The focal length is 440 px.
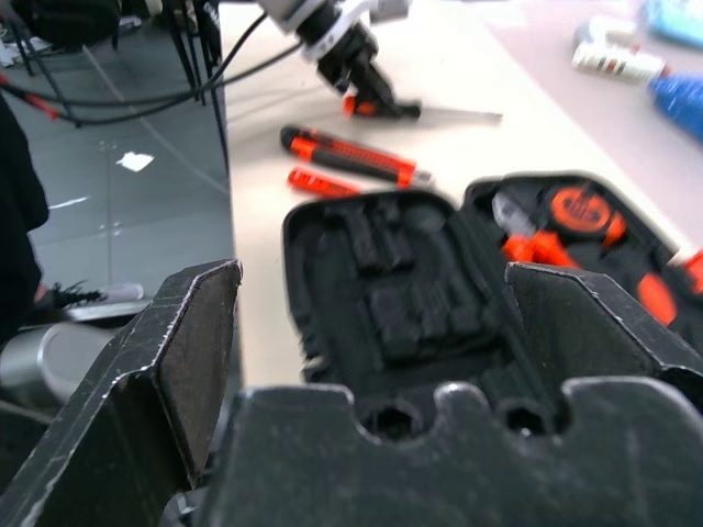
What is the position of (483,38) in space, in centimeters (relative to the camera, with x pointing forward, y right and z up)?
(62.7, 19.6, 31.6)

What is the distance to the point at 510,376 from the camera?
0.266 metres

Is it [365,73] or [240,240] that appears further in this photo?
[365,73]

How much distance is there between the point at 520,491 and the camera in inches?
1.56

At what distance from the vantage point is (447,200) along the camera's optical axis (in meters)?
0.355

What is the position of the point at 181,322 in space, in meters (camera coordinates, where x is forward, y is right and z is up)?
(0.066, -0.025, -0.010)

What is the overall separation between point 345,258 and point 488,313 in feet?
0.365

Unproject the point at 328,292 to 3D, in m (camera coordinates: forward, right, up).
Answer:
(0.314, -0.013, -0.024)

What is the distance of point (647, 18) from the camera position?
0.658 meters

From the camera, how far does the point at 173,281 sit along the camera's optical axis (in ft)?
0.256

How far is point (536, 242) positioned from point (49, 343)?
1.389 feet

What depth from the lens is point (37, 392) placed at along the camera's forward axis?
1.214 ft

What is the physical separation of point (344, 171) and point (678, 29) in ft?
1.869

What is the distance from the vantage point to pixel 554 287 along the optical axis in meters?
0.084

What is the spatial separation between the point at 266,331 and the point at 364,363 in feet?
0.234

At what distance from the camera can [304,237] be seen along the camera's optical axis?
329mm

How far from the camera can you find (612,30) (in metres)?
0.604

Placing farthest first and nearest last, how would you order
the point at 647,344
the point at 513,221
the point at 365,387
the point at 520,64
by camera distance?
the point at 520,64 > the point at 513,221 > the point at 365,387 > the point at 647,344

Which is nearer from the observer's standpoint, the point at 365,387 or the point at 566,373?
the point at 566,373

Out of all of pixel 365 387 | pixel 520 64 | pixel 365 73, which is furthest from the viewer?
pixel 520 64

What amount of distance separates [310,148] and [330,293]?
161 millimetres

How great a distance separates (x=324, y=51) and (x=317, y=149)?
9.4cm

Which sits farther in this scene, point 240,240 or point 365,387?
point 240,240
